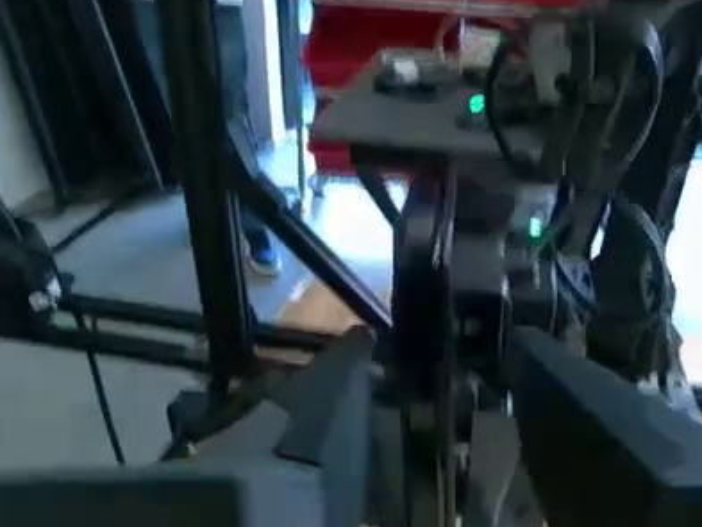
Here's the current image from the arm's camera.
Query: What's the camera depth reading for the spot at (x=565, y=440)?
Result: 0.08 m
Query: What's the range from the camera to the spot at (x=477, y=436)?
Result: 0.20 m
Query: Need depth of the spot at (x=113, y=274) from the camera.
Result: 2.04 m
